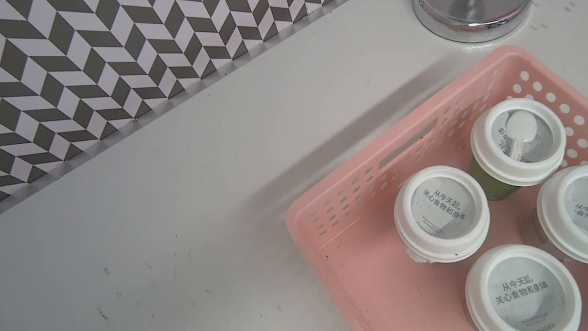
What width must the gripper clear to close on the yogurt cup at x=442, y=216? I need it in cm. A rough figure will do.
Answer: 7 cm
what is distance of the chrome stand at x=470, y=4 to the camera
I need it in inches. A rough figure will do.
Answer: 16 in
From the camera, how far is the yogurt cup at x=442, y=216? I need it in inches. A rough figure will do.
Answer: 10 in
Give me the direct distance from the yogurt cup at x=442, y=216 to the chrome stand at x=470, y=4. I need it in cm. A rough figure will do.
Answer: 30 cm
